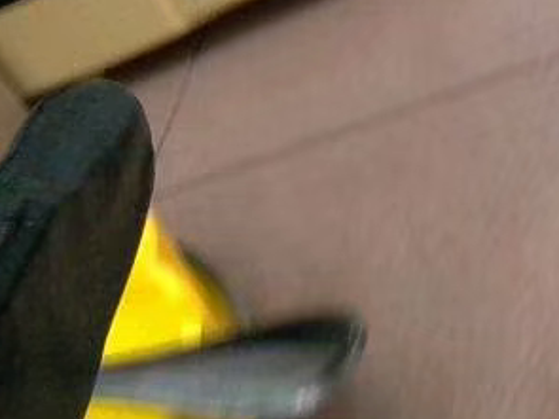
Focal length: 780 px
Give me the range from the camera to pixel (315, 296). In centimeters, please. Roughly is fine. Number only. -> 21
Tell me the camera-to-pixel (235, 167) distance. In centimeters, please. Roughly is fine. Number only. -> 28
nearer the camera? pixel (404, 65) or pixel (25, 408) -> pixel (25, 408)
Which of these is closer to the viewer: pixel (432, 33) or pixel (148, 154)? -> pixel (148, 154)
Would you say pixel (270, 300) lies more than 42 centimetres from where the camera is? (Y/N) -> N
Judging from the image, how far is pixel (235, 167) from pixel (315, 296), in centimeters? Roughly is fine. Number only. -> 8
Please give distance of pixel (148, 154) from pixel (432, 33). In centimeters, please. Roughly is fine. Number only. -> 21
